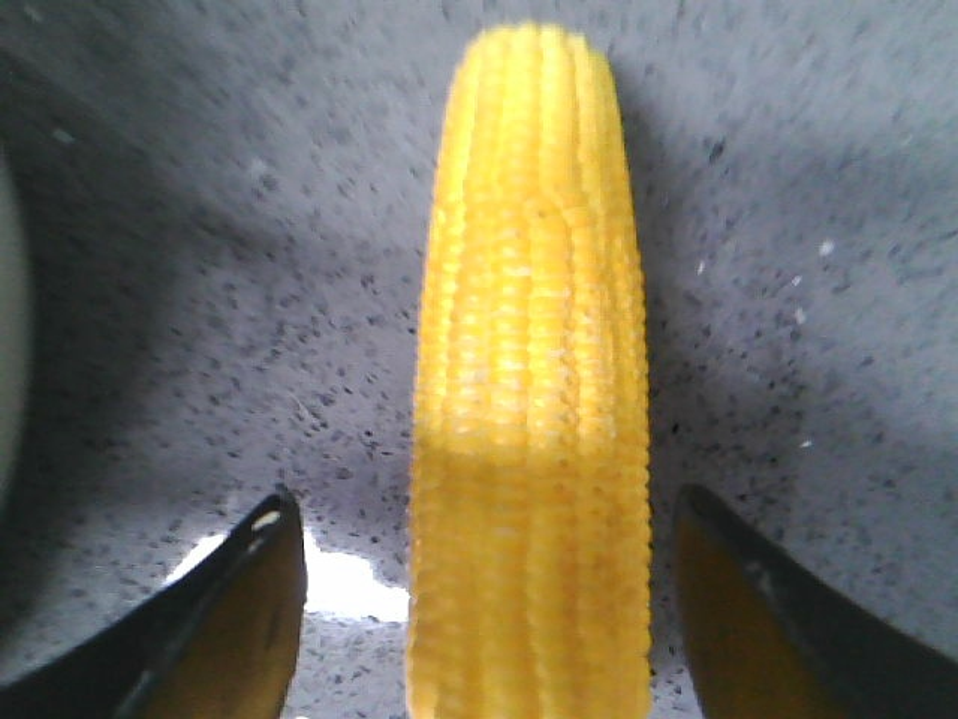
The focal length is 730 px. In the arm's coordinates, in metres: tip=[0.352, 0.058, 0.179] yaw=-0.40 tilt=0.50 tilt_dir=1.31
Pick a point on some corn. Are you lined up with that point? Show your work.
Corn: at (530, 502)
Spot straight below the gripper: (495, 530)
Error right in the image ≈ 0.007 m
Error up in the image ≈ 0.005 m
Image right, in the arm's axes = (cos(yaw), sin(yaw)) = (cos(-0.40), sin(-0.40)) = (0.921, -0.389)
Image up, in the arm's axes = (-sin(yaw), cos(yaw)) = (0.389, 0.921)
Move = error right · image right + error up · image up = 0.007 · (0.921, -0.389) + 0.005 · (0.389, 0.921) = (0.008, 0.002) m
New position = tip + move = (0.352, 0.058) + (0.008, 0.002) = (0.360, 0.060) m
Length of the move = √(0.008² + 0.002²) = 0.008 m
Lined up (within 0.02 m)? 0.008 < 0.02, so yes
